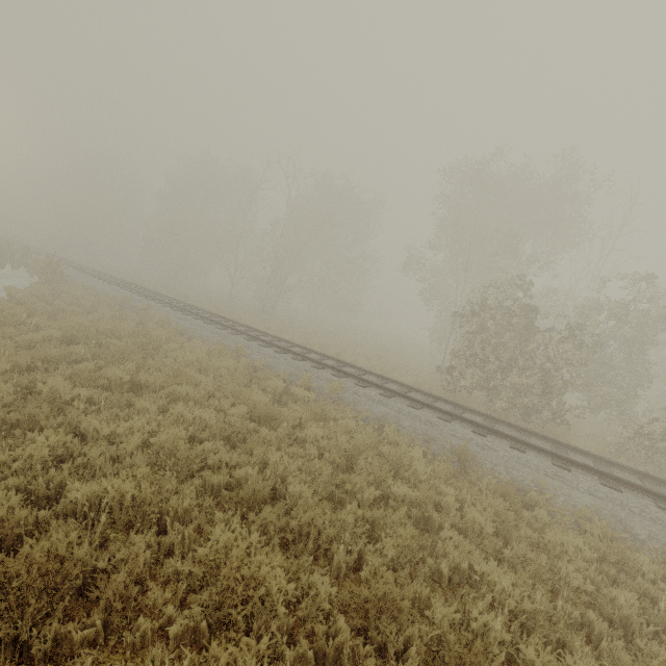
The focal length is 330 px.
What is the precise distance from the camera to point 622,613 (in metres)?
4.46

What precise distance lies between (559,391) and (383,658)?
1173 cm

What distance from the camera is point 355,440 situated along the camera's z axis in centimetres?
741

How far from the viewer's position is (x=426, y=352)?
32031 millimetres

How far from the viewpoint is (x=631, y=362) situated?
50.6 feet

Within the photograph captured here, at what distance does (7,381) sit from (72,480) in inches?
157

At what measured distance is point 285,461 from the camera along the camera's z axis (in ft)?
18.9

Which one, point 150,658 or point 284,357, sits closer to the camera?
point 150,658

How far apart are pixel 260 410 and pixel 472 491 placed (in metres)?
4.84

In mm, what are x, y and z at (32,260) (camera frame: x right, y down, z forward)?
(-19327, -4656, 21438)

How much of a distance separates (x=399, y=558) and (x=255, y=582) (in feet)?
6.98

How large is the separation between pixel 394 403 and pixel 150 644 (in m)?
8.36

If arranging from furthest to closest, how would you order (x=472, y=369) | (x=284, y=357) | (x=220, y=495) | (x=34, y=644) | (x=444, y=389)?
(x=444, y=389)
(x=472, y=369)
(x=284, y=357)
(x=220, y=495)
(x=34, y=644)

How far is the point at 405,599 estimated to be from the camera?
3566 millimetres

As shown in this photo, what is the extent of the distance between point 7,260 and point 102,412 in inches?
992

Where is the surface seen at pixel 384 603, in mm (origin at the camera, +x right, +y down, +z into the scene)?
(586, 3074, 3791)

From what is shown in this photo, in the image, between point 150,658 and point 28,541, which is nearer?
point 150,658

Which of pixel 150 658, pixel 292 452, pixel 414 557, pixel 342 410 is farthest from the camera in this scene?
pixel 342 410

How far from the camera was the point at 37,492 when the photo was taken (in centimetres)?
419

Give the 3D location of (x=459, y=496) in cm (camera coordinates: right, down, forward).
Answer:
(247, 320, 650)

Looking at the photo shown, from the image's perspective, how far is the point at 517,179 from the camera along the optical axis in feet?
76.9

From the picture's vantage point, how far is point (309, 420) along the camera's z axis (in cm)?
845

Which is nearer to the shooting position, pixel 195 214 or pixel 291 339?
pixel 291 339
